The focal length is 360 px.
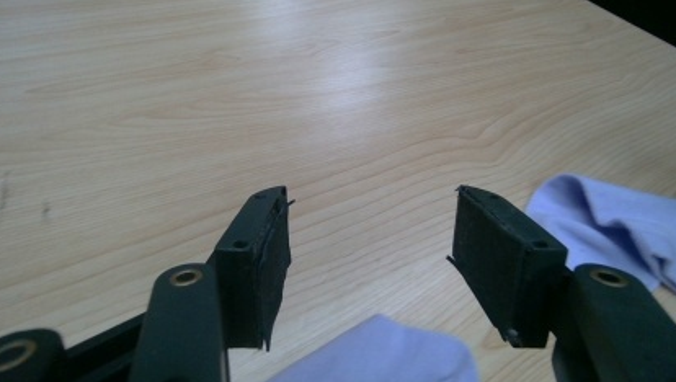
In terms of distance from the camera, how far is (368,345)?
0.163 meters

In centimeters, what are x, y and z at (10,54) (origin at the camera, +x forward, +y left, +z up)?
(27.8, 26.0, 10.8)

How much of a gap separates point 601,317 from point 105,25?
0.402m

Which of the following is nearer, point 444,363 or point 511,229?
point 511,229

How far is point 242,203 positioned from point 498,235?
166 millimetres

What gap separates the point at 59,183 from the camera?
209mm

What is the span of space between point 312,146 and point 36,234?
16.7cm

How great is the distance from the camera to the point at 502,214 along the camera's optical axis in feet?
0.272

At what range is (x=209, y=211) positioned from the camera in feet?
0.687

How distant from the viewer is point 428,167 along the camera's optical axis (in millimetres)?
251

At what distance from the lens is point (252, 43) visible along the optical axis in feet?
1.069

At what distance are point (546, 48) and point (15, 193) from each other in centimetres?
47.5

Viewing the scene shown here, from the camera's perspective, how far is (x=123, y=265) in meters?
0.183

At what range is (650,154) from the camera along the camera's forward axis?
288 mm

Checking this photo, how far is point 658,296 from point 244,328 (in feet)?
0.807

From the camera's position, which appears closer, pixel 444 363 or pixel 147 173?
pixel 444 363

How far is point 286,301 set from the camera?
0.594 ft

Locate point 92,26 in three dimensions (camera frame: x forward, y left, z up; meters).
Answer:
(0.313, 0.220, 0.147)

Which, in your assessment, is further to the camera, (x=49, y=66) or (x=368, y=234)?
(x=49, y=66)

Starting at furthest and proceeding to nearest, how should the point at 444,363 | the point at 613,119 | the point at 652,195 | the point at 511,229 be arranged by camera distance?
1. the point at 613,119
2. the point at 652,195
3. the point at 444,363
4. the point at 511,229

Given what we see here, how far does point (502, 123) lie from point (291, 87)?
6.91 inches

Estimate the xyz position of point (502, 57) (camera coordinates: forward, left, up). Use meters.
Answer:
(0.358, -0.166, 0.134)

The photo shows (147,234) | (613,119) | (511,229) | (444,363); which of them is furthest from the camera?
(613,119)
